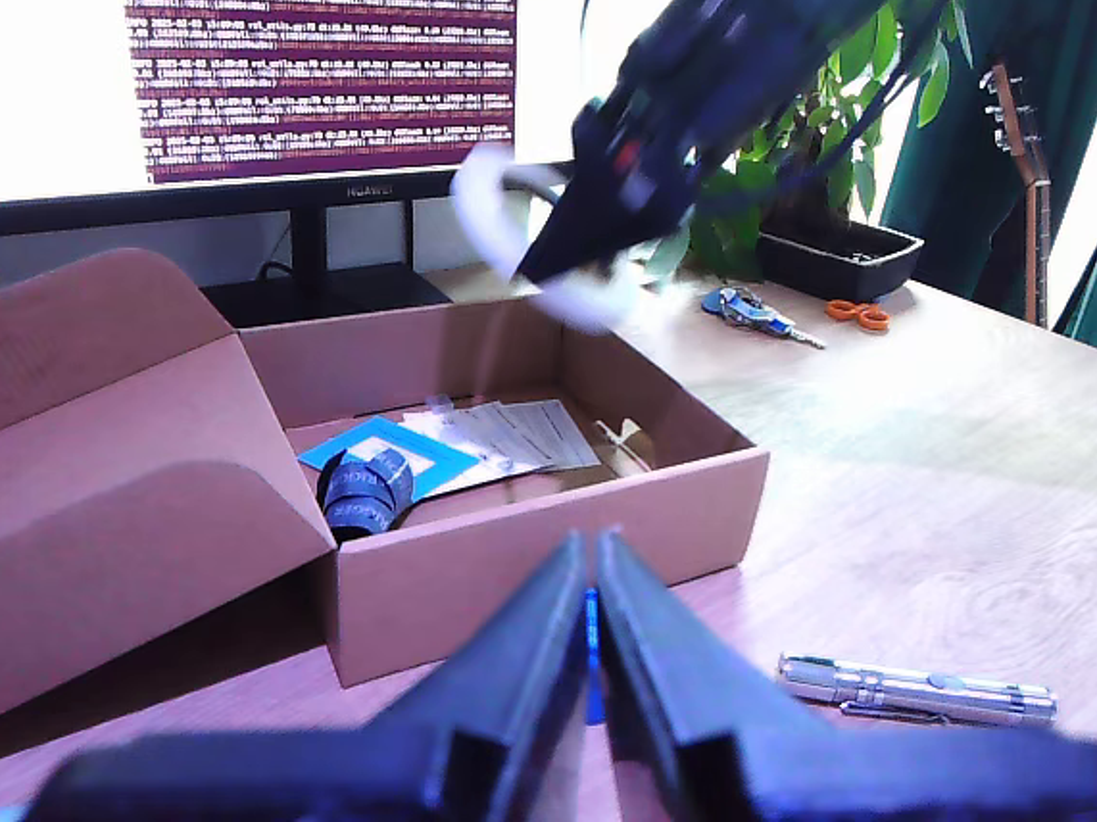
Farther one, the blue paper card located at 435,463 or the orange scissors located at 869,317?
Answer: the orange scissors
